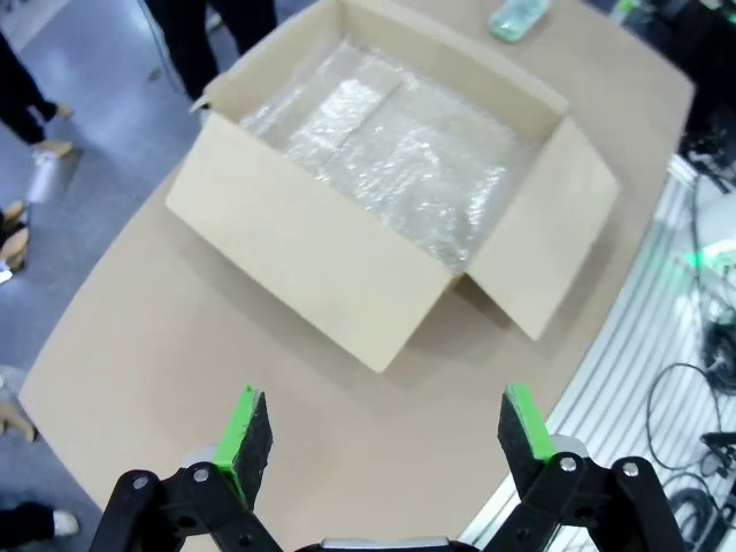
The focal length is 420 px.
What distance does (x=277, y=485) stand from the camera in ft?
1.449

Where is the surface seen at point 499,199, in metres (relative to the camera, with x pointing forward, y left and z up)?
(0.502, -0.167, 0.104)

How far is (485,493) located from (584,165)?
0.411m

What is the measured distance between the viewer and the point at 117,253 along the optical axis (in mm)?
510

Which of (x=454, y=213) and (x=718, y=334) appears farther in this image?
(x=718, y=334)

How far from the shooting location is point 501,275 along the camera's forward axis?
40.0cm

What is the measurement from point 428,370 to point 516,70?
40.4 centimetres

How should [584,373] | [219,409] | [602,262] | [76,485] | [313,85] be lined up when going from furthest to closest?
[76,485], [584,373], [313,85], [602,262], [219,409]

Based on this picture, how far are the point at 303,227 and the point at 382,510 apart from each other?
1.090 feet

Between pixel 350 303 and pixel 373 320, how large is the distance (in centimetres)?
2.9

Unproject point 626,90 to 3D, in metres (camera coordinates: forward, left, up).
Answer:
(0.575, -0.451, 0.335)

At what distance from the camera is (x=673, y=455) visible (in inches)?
22.04

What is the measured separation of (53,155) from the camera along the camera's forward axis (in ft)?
4.950

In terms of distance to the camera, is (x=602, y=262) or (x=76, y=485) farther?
(x=76, y=485)

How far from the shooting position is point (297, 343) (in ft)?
1.582

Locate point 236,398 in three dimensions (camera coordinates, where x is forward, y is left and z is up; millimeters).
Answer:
(466, 156, -138)

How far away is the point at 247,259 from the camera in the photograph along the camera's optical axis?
17.54 inches

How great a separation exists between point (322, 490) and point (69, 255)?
158.1 centimetres

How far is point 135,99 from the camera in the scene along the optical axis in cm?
161.0

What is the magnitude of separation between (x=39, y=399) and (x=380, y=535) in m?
0.511

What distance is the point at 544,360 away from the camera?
18.68 inches

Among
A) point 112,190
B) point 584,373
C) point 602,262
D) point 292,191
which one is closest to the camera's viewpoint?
point 292,191
